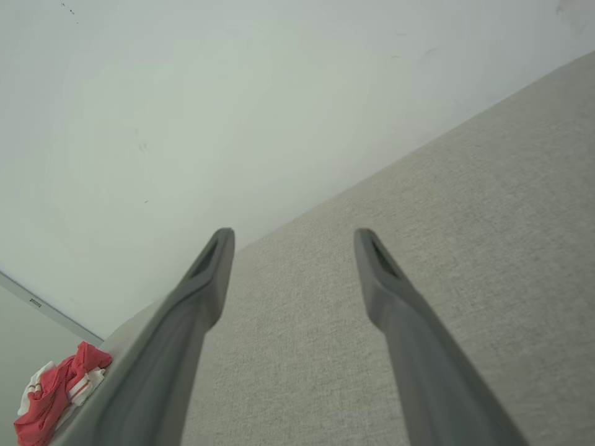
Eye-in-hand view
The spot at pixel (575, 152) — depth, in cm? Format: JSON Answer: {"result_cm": 24.6}
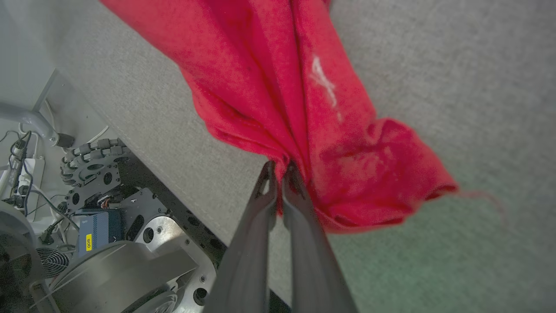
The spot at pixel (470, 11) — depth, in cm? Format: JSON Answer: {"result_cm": 7.9}
